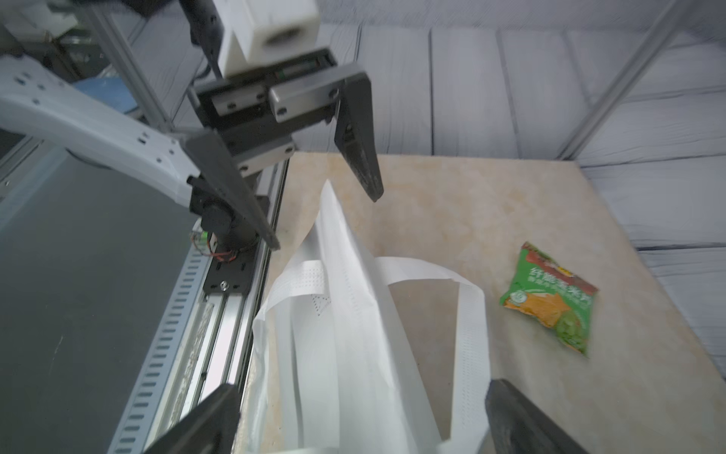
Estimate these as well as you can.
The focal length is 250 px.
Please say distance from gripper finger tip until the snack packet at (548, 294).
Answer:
16.1 inches
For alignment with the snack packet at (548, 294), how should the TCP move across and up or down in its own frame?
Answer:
11.2 inches to the right, 5.9 inches down
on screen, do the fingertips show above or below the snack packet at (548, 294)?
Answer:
below
